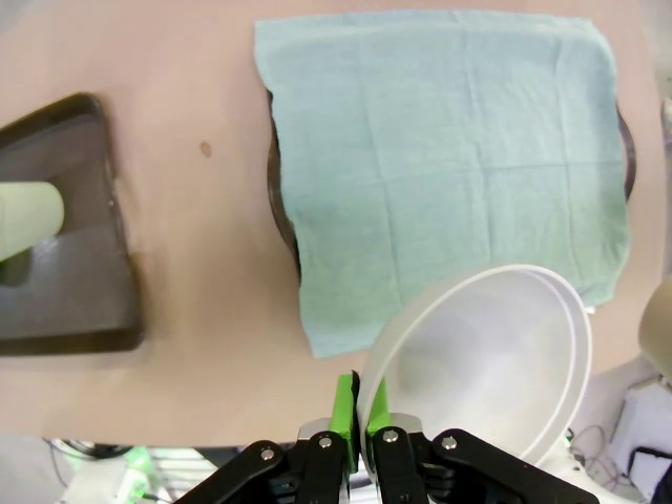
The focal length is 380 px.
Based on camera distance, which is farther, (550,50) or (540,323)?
(550,50)

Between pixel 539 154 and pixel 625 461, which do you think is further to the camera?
pixel 625 461

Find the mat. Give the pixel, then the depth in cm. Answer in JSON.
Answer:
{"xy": [442, 147], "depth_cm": 34.1}

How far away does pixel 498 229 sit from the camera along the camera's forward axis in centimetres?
35.2

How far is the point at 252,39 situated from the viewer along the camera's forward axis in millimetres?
332

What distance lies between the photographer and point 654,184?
0.367 metres

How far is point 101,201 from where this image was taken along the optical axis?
1.120 feet

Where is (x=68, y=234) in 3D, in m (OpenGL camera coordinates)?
(-0.278, 0.027, -0.339)

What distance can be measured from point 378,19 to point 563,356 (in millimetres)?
342

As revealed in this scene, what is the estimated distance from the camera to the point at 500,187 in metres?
0.345

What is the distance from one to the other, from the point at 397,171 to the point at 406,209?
0.120 ft

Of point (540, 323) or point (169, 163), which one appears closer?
point (540, 323)

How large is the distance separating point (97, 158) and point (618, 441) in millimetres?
2079

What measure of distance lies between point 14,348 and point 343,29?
51.9 cm

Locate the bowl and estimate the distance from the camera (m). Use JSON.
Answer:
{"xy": [484, 368], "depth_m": 0.172}

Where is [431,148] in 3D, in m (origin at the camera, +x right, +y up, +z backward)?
(0.095, 0.105, -0.342)

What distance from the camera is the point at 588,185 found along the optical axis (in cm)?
35.1

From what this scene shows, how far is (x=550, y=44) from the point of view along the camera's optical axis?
0.318 meters

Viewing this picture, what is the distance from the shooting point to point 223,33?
0.325m
